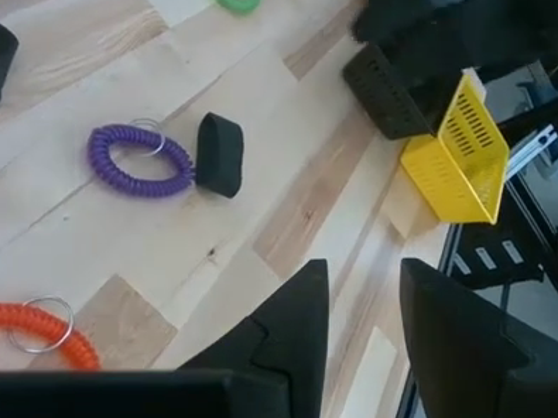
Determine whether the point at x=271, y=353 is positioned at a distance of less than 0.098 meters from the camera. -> Yep.
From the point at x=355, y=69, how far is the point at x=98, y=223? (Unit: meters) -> Around 0.277 meters.
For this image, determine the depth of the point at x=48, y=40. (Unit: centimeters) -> Around 25.8 centimeters.
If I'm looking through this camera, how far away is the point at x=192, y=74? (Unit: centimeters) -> Around 31.7 centimeters.
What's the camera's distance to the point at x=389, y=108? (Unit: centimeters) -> Around 42.7 centimeters.
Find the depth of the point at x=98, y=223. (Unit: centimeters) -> Around 24.7 centimeters.
